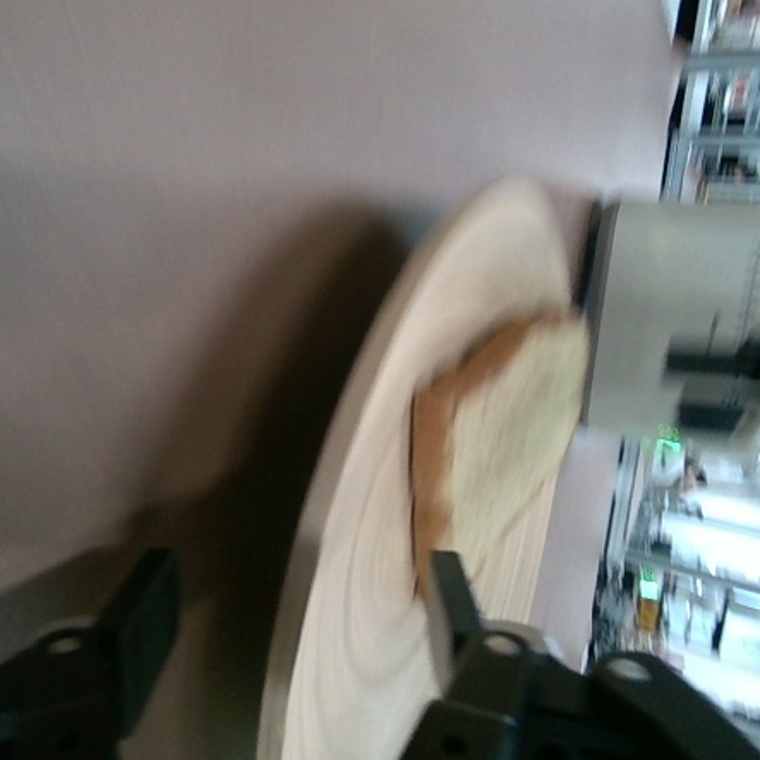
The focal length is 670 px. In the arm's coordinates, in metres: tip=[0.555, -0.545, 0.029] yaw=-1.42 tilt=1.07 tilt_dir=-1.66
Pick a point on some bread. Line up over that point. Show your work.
Bread: at (493, 424)
Going straight down, the gripper lands at: (297, 605)
Error right in the image ~ 0.148 m
Error up in the image ~ -0.006 m (measured in the arm's xy plane; from this camera angle, the point appears above the landing spot)
Image right, in the arm's axes = (cos(yaw), sin(yaw)) = (cos(-1.42), sin(-1.42)) = (0.150, -0.989)
Image up, in the arm's axes = (-sin(yaw), cos(yaw)) = (0.989, 0.150)
Move = error right * image right + error up * image up = 0.148 * (0.150, -0.989) + (-0.006) * (0.989, 0.150) = (0.016, -0.147) m
Target = tip + move = (0.555, -0.545) + (0.016, -0.147) = (0.571, -0.692) m
Distance to move = sqrt(0.016**2 + (-0.147)**2) = 0.148 m
Lined up before the move (within 0.02 m)? 0.148 >= 0.02, so no
